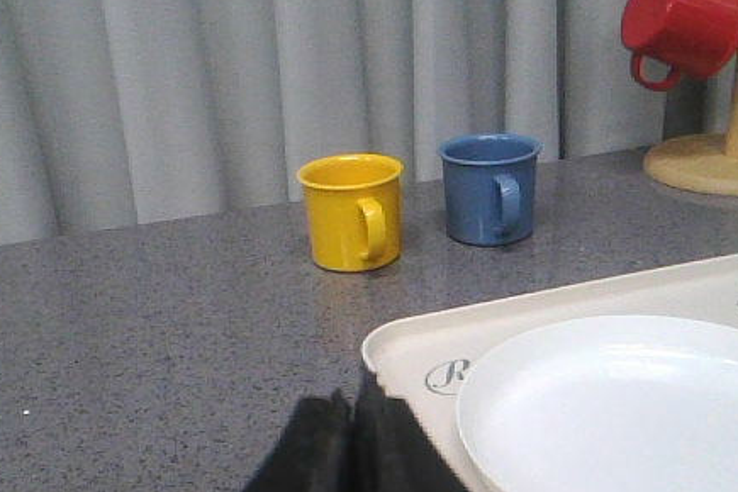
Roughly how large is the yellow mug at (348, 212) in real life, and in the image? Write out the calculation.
Real size ~ 6.8 cm
Opposite edges: (307, 212), (401, 212)
Size in the image = 401 - 307 = 94 px
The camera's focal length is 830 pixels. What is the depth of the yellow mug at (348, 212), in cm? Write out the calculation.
Depth = focal length * real size / size in the image = 830 * 6.8 / 94 = 60.0 cm
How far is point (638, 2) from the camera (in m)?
0.71
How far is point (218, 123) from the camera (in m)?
0.74
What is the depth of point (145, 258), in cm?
66.9
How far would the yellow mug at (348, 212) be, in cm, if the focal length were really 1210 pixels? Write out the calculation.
Depth = focal length * real size / size in the image = 1210 * 6.8 / 94 = 87.5 cm
